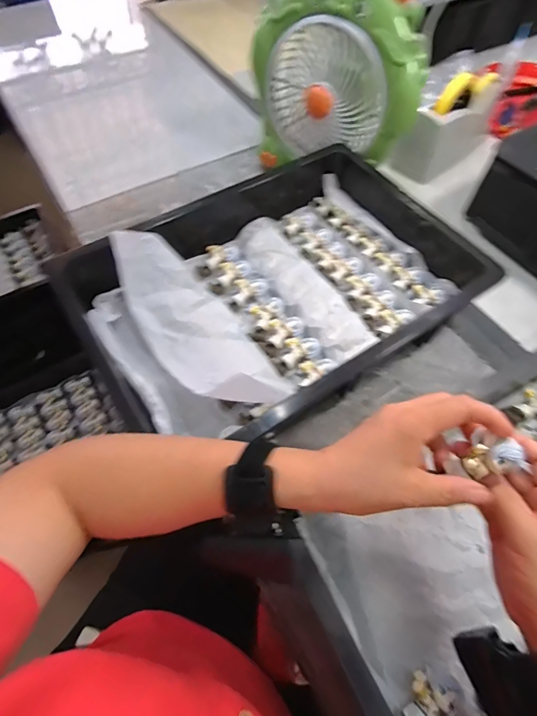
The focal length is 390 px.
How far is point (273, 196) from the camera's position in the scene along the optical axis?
1.887ft

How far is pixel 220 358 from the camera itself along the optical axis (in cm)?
42.7

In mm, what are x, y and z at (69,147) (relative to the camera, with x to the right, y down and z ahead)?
(-295, -312, 582)

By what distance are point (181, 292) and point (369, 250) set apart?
10.48 inches

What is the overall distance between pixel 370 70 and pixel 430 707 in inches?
25.89

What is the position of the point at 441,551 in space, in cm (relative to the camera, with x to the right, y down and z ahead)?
(16.5, 18.5, 37.4)

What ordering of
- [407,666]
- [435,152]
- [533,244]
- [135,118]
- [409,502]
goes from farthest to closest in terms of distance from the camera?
1. [135,118]
2. [435,152]
3. [533,244]
4. [407,666]
5. [409,502]

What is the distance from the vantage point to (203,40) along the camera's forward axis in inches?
34.43

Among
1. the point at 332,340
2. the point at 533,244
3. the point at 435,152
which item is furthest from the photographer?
the point at 435,152

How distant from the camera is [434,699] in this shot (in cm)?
30.8

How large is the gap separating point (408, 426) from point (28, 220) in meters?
1.425

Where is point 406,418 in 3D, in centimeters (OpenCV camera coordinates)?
(9.0, 3.9, 25.6)

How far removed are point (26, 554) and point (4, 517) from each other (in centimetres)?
2.9

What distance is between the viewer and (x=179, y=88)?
0.749 m

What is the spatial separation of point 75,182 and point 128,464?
516 millimetres

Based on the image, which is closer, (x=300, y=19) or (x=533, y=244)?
(x=300, y=19)

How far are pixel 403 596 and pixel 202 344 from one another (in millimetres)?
317

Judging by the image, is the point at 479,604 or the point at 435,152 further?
the point at 435,152

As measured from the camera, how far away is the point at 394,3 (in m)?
0.435

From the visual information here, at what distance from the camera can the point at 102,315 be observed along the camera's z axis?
473 mm

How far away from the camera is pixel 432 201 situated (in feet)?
2.096

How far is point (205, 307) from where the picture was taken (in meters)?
0.469

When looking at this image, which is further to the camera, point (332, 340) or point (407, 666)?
point (332, 340)
